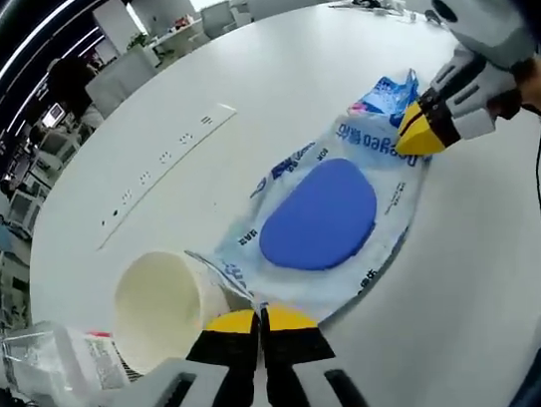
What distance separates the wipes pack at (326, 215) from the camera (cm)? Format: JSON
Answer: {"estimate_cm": 16.3}
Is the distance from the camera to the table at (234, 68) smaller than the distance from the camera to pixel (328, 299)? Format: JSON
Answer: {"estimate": false}
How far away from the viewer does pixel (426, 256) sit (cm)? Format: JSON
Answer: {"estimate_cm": 13.4}
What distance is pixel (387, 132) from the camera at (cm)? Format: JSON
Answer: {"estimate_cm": 17.5}
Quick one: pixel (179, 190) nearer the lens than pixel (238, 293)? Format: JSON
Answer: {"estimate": false}
